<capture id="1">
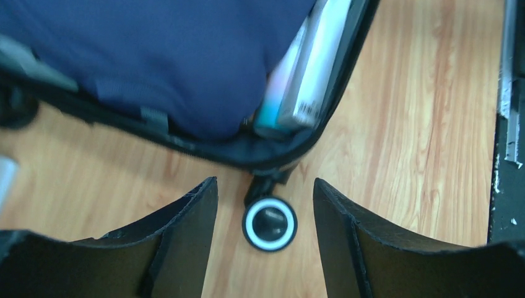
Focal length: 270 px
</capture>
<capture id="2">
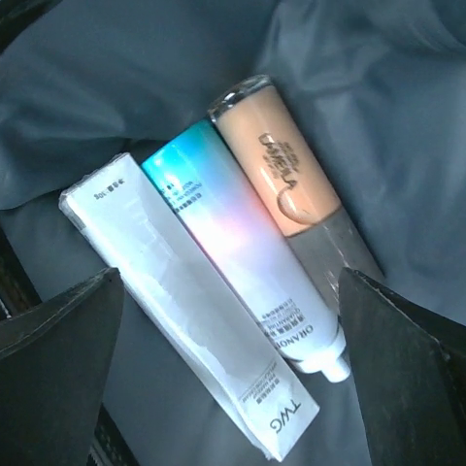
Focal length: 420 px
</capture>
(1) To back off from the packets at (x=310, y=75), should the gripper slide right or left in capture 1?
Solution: left
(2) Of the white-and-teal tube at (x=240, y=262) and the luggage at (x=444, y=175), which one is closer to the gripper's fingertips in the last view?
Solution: the white-and-teal tube
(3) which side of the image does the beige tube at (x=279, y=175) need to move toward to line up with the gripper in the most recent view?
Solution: left
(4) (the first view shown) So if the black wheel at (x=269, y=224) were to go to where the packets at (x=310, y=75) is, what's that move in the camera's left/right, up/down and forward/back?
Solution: 0.030 m right, then 0.134 m up, then 0.082 m back
